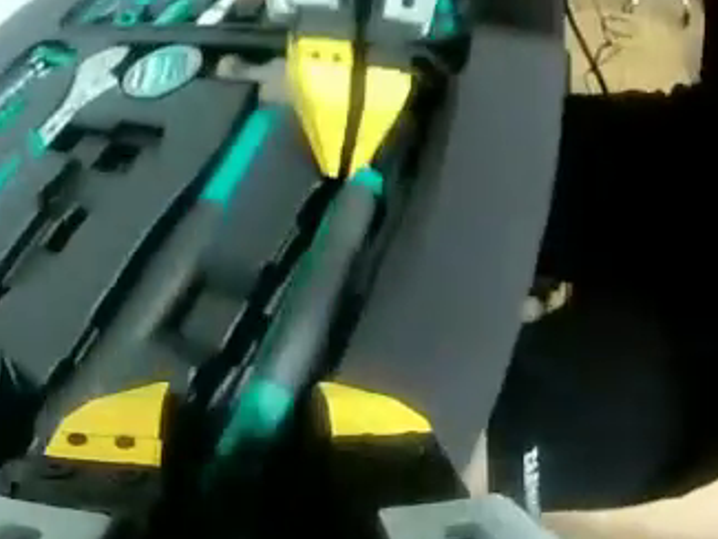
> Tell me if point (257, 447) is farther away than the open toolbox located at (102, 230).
no
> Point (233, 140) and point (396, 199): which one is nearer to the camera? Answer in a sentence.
Of point (233, 140) and point (396, 199), nearest the camera position is point (396, 199).
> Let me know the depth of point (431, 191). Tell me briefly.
Point (431, 191) sits 7.5 in from the camera.
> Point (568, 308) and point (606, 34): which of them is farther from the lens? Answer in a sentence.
Looking at point (568, 308) and point (606, 34), the one further back is point (606, 34).
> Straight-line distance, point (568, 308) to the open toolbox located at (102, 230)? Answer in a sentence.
The actual distance between point (568, 308) and the open toolbox located at (102, 230) is close to 13.1 in.
